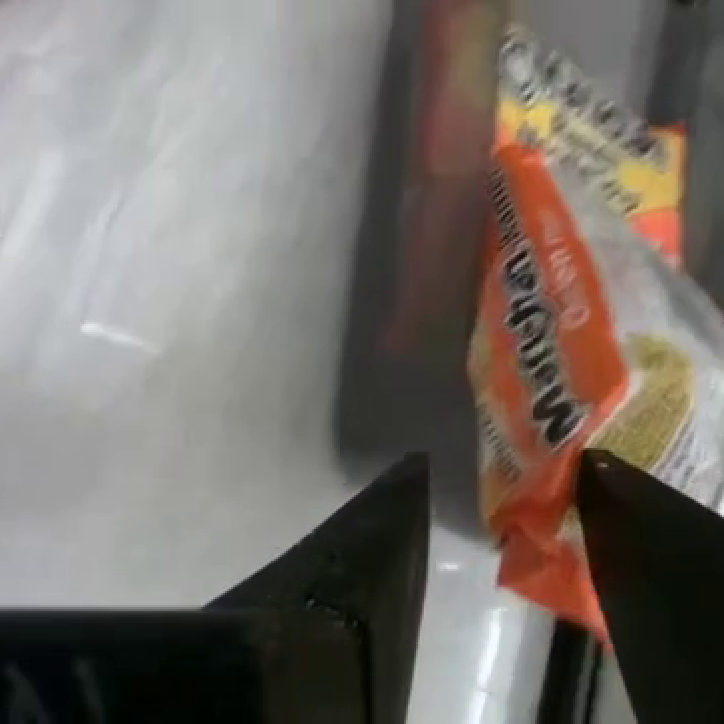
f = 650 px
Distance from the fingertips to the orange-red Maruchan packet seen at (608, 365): thirty millimetres.
